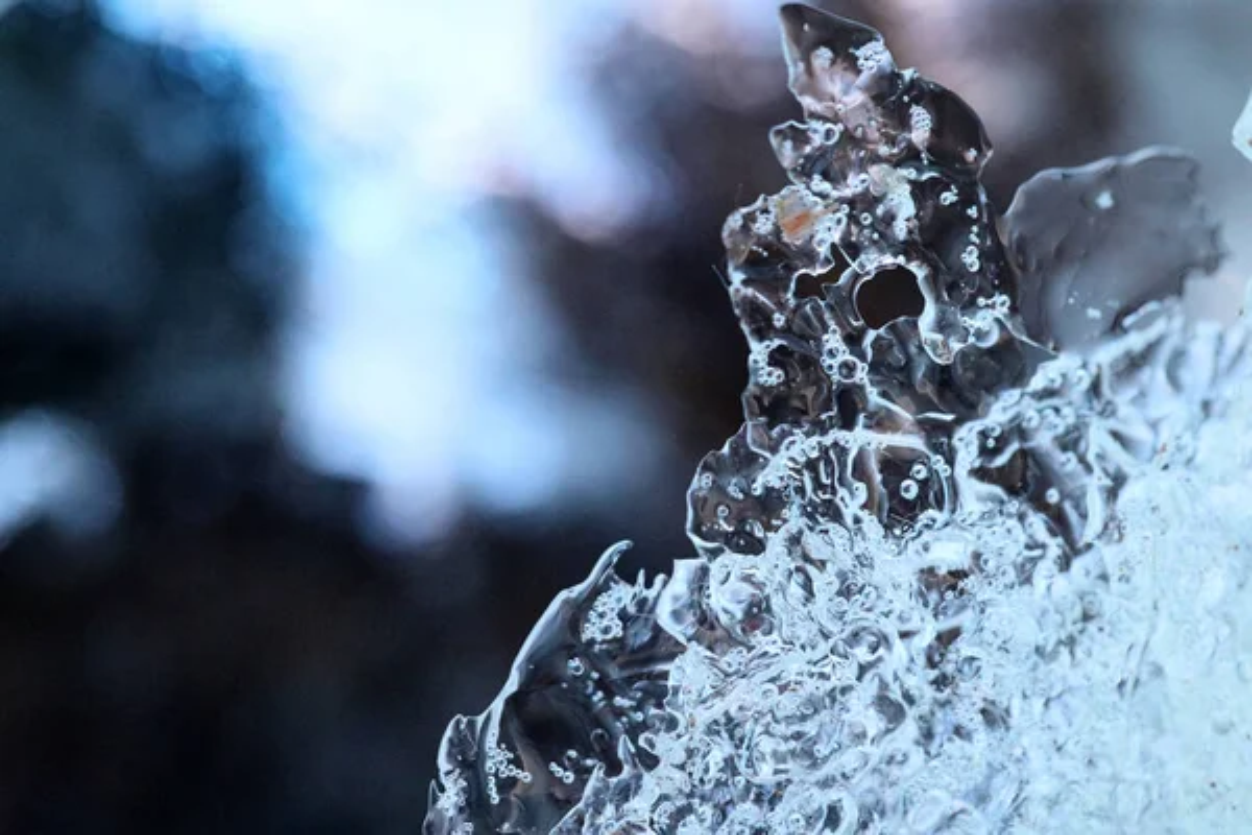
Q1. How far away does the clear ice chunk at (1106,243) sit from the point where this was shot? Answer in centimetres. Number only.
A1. 18.4

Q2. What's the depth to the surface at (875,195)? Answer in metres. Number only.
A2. 0.186

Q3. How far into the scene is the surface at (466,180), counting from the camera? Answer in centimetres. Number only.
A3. 21.2

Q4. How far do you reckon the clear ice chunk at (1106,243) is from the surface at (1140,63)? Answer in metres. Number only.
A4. 0.038

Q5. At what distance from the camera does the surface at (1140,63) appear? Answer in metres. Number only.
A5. 0.210

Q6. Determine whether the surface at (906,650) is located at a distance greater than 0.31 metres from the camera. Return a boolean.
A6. false

